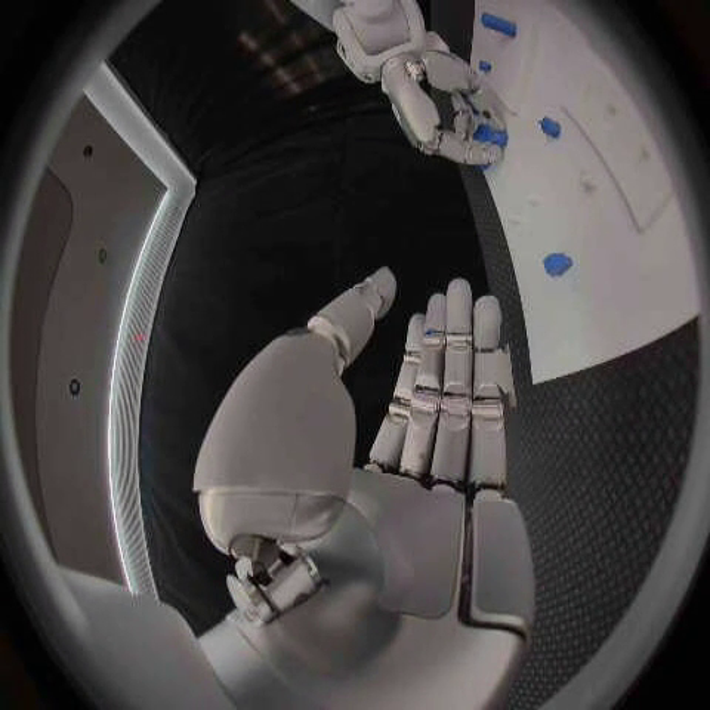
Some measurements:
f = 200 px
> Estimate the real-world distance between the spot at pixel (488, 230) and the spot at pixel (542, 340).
Around 19.9 cm
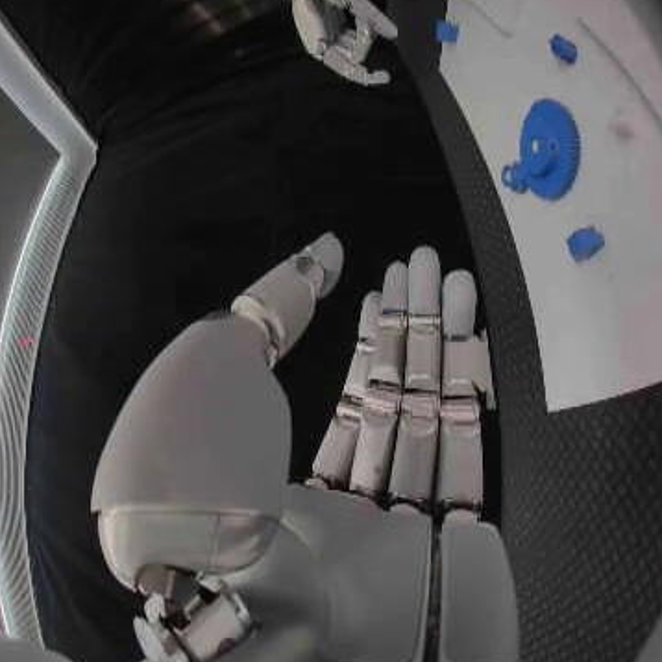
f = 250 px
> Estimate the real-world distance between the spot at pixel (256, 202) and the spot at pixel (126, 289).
Around 56.0 cm
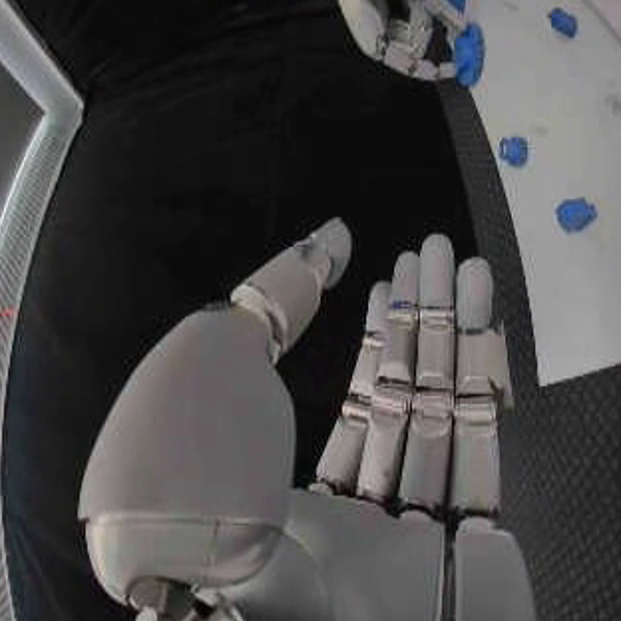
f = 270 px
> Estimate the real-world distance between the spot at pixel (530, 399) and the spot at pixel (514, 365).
Around 3.5 cm
